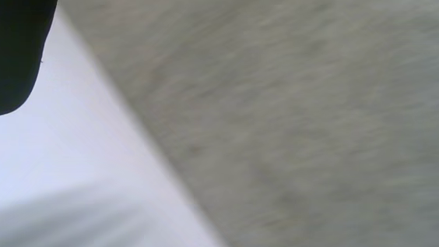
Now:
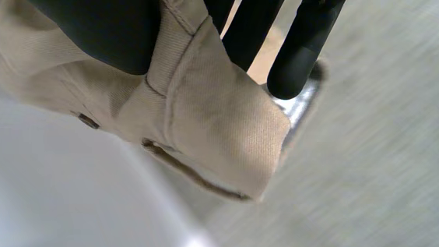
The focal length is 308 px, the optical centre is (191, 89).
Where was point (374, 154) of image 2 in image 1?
[325, 108]
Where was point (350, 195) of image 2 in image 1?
[302, 143]
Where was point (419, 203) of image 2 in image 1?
[360, 151]
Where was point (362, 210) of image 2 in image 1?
[311, 157]
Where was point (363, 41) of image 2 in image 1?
[323, 8]
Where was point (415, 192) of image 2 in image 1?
[357, 141]
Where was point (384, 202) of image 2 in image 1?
[331, 149]
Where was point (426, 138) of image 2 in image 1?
[371, 95]
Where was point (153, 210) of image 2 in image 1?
[126, 151]
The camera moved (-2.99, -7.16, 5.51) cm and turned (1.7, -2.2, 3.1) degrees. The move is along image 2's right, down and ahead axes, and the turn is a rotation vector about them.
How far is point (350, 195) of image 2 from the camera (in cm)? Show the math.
In image 1: (302, 143)
Lens distortion: small
With the camera's turn undone = (302, 143) rotated by (-1.7, 2.2, -3.1) degrees = (319, 147)
Shift in y = 147 - 195 = -48 px
Pixels from centre = 147 - 89 = 58 px
Depth = (focal length * move down - pixels from centre * move ahead) / shift = (308 * (-7.16) - 58 * 5.51) / (-48) = (-2205.28 - 319.58) / (-48) = -2524.86 / (-48) = 52.6 cm
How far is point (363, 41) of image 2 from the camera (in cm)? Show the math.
In image 1: (323, 8)
Lens distortion: small
With the camera's turn undone = (323, 8) rotated by (-1.7, 2.2, -3.1) degrees = (332, 9)
Shift in y = 9 - 41 = -32 px
Pixels from centre = 9 - 89 = -80 px
Depth = (focal length * move down - pixels from centre * move ahead) / shift = (308 * (-7.16) - (-80) * 5.51) / (-32) = (-2205.28 - (-440.8)) / (-32) = -1764.48 / (-32) = 55.1 cm
